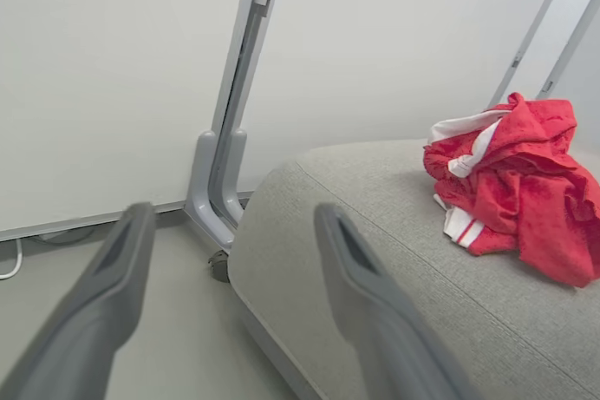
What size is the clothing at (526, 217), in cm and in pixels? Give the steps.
Real size ≈ 17.9 cm
Edges: (485, 111), (550, 278)
Size in the image = sqrt((550 - 485)^2 + (278 - 111)^2) = 179 px
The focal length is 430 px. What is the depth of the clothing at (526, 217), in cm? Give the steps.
Distance from the camera = focal length * real size / size in the image = 430 * 17.9 / 179 = 43.0 cm
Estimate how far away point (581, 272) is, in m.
0.39
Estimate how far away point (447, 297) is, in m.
0.40
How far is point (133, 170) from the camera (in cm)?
78.8
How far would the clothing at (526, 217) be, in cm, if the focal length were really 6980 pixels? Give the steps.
Distance from the camera = focal length * real size / size in the image = 6980 * 17.9 / 179 = 698.0 cm
